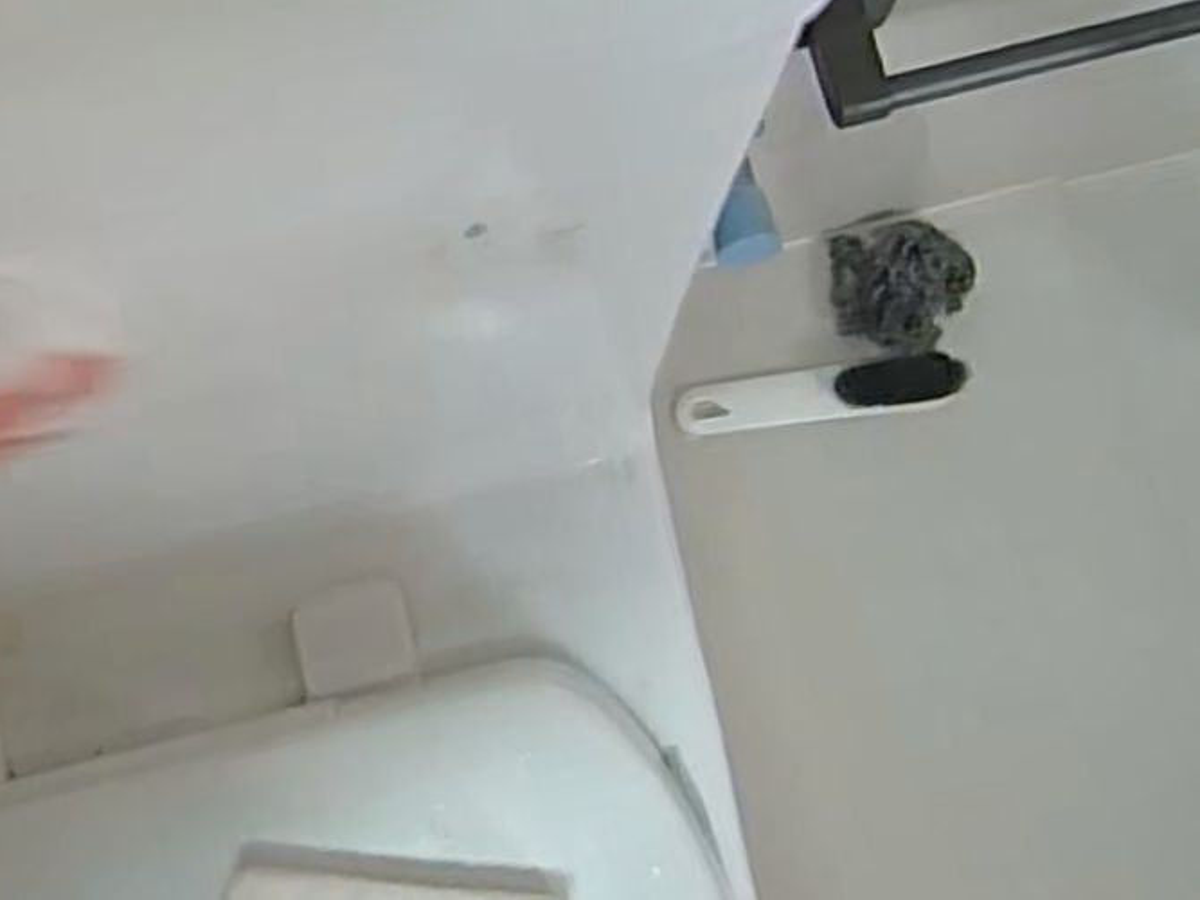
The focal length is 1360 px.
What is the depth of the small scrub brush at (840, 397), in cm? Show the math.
Edges: (674, 414), (969, 373)
Real size across the view ≈ 19.1 cm
Apparent size = sqrt((969 - 674)^2 + (414 - 373)^2) = 298 px
Distance from the camera = focal length * real size / apparent size = 1360 * 19.1 / 298 = 87.2 cm
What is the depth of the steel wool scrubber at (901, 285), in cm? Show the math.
Edges: (829, 283), (975, 283)
Real size across the view ≈ 9.4 cm
Apparent size = 975 - 829 = 146 px
Distance from the camera = focal length * real size / apparent size = 1360 * 9.4 / 146 = 87.6 cm
